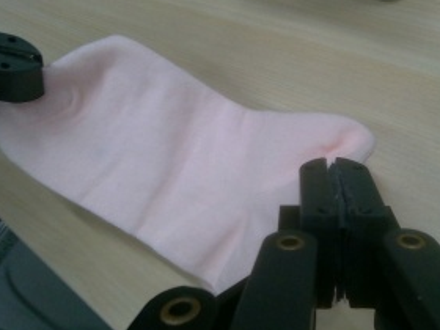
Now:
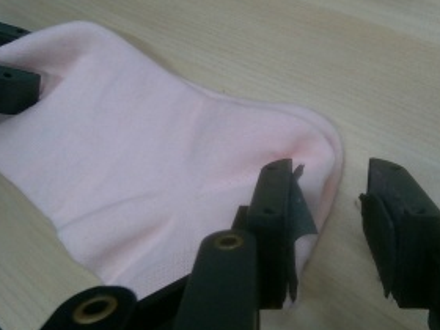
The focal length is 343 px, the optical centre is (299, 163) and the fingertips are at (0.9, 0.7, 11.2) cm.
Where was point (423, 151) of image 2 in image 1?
[438, 171]
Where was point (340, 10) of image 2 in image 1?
[363, 53]
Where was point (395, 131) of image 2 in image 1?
[414, 155]
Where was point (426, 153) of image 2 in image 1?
out of view
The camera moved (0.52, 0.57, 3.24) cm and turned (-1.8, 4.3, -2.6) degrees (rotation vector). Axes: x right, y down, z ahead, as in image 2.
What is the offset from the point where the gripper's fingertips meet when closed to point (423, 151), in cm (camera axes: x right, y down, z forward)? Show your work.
In image 1: (438, 171)
Lens distortion: small
Without the rotation = (438, 171) rotated by (1.8, -4.3, 2.6) degrees = (409, 166)
Shift in y = 166 − 151 = 15 px
Pixels from centre = 166 − 163 = 3 px
Depth = (focal length × move down − pixels from centre × move ahead) / shift = (343 × 0.57 − 3 × 3.24) / 15 = (195.51 − 9.72) / 15 = 185.79 / 15 = 12.4 cm
Right of the camera = (x − centre x) × depth / focal length = (423 − 299) × 12.4 / 343 = 4.5 cm
Down from the camera = (y − centre y) × depth / focal length = (151 − 163) × 12.4 / 343 = -0.4 cm
From the fingertips = (right, down, depth) − fingertips = (4.5, -0.4, 12.4) − (0.9, 0.7, 11.2) = (3.6, -1.1, 1.2) cm
Would closing now pinch that exact spot? maybe
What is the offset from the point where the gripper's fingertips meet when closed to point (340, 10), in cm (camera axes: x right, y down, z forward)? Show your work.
In image 1: (363, 53)
Lens distortion: small
Without the rotation = (363, 53) rotated by (1.8, -4.3, 2.6) degrees = (342, 45)
Shift in y = 45 − 10 = 35 px
Pixels from centre = 45 − 163 = -118 px
Depth = (focal length × move down − pixels from centre × move ahead) / shift = (343 × 0.57 − (-118) × 3.24) / 35 = (195.51 − (-382.32)) / 35 = 577.83 / 35 = 16.5 cm
Right of the camera = (x − centre x) × depth / focal length = (340 − 299) × 16.5 / 343 = 2.0 cm
Down from the camera = (y − centre y) × depth / focal length = (10 − 163) × 16.5 / 343 = -7.4 cm
From the fingertips = (right, down, depth) − fingertips = (2.0, -7.4, 16.5) − (0.9, 0.7, 11.2) = (1.1, -8.1, 5.3) cm
Would closing now pinch that exact spot? no
